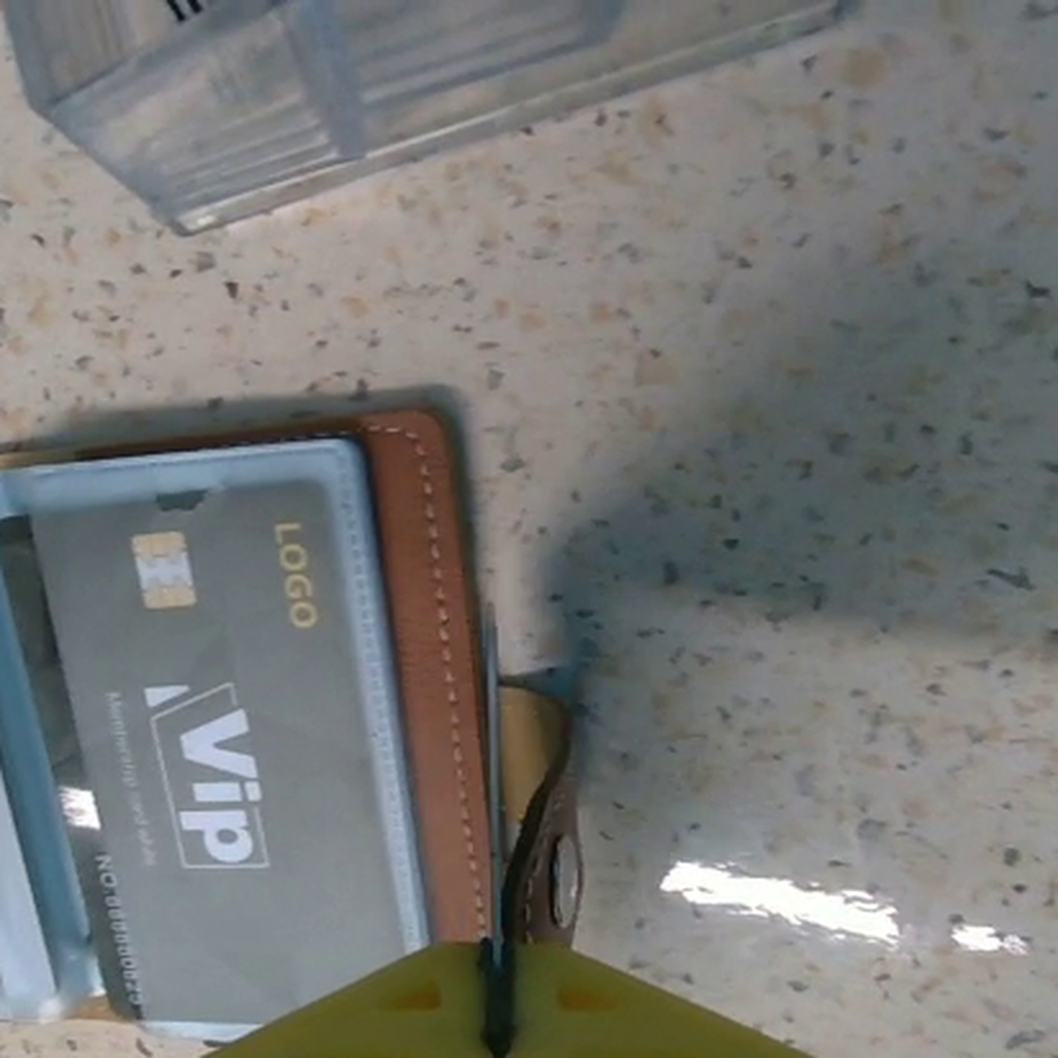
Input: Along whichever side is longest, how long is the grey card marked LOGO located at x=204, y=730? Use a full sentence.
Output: Measured along its longest side, the grey card marked LOGO located at x=204, y=730 is about 1.1 inches.
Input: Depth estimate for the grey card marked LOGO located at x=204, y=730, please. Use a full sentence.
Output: From the lens, the grey card marked LOGO located at x=204, y=730 is about 5.9 inches away.
